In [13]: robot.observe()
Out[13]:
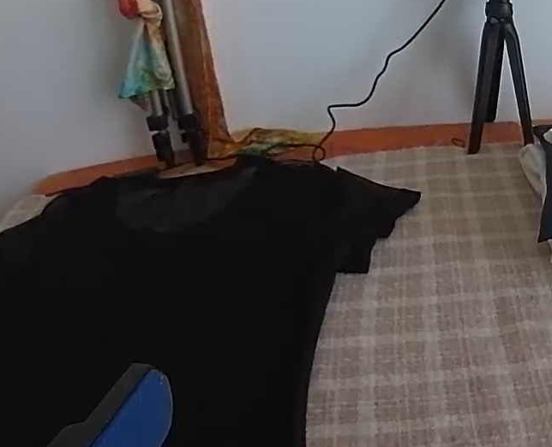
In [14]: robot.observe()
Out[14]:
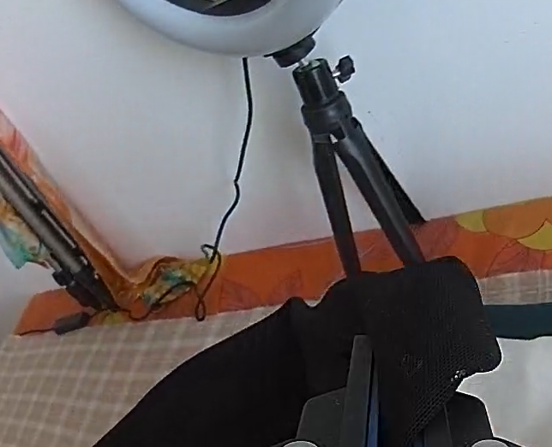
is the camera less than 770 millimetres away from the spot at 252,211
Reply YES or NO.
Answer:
YES
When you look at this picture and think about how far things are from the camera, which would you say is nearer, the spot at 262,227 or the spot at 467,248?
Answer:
the spot at 467,248
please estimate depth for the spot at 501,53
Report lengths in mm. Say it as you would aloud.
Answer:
three hundred thirty-one millimetres
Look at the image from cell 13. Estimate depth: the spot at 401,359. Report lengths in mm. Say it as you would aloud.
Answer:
three hundred eighty-seven millimetres
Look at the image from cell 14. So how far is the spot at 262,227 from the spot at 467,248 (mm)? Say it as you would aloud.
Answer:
two hundred ten millimetres
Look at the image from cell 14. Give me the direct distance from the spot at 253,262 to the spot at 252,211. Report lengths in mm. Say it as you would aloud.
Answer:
fifty-nine millimetres
